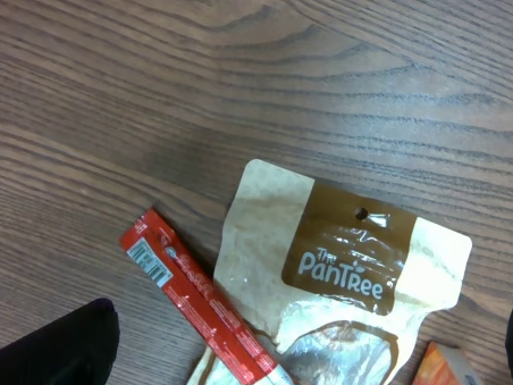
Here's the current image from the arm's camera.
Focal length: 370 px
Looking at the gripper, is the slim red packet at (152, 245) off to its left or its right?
left
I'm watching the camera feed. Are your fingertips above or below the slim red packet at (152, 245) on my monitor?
below
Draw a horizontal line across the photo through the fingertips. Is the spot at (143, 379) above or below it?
below
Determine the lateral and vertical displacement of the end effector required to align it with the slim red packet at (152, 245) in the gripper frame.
left by 9.7 cm; down by 6.2 cm
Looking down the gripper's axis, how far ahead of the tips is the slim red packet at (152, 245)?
12.2 cm
